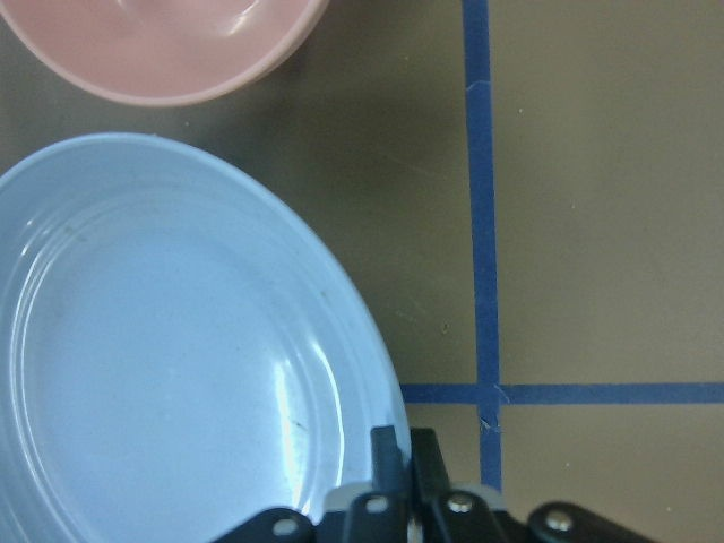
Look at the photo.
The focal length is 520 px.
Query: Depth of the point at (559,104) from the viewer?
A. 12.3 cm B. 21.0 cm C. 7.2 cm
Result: B. 21.0 cm
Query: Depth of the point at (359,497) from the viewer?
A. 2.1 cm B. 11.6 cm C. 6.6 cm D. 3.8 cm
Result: B. 11.6 cm
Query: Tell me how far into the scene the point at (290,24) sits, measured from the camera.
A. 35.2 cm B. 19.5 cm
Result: B. 19.5 cm
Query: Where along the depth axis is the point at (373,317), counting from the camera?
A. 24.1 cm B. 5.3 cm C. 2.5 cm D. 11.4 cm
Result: A. 24.1 cm
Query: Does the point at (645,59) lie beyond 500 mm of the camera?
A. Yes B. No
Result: B. No
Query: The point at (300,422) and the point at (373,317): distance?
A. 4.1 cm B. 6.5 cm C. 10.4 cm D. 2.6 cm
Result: B. 6.5 cm
